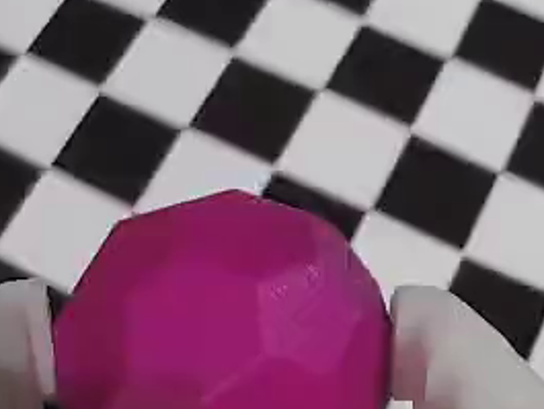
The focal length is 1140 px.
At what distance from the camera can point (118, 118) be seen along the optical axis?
8.87 inches

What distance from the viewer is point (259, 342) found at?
0.391ft

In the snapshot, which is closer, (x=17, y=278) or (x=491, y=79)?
(x=17, y=278)

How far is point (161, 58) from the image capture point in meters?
0.232

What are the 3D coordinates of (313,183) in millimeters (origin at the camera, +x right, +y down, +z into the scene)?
(8, -4, 219)

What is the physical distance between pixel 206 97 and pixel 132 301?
0.109 meters

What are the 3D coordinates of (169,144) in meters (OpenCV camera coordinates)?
(-0.020, -0.012, 0.223)

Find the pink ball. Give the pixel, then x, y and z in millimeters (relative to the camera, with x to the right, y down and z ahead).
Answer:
[224,354], at (-5, 16, 119)

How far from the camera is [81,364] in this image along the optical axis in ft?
0.416

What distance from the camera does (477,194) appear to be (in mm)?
218

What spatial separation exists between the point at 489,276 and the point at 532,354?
0.018 metres

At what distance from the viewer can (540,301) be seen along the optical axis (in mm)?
208

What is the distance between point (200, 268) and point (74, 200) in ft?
0.321

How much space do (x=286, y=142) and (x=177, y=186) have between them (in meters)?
0.023

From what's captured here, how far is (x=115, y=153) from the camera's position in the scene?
0.727 feet

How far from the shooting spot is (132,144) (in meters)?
0.223
